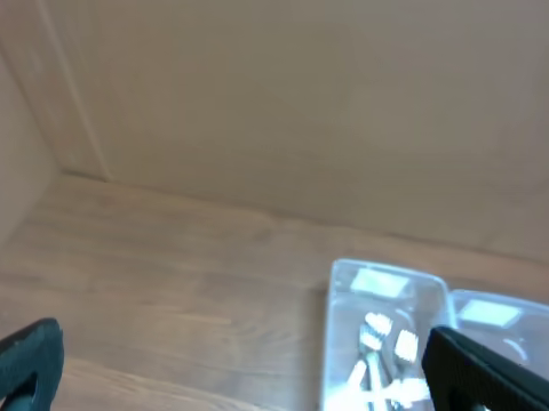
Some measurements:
Give me the range from the camera to the beige wall at pixel column 278, row 90. No need to be exact. Don't use digits.
Five hundred seventy-seven millimetres.
Guess how far the fork container at pixel column 343, row 324 is from the lens. No need to be exact. Don't use digits.
Six hundred sixty-five millimetres.
What is the depth value of the spot at pixel column 406, row 250? No need to be exact. Don't use digits.
Seven hundred eighty-three millimetres.
Looking at this photo, what's the depth of the spot at pixel column 251, row 275? No need to be exact. Don't use digits.
Seven hundred eight millimetres.
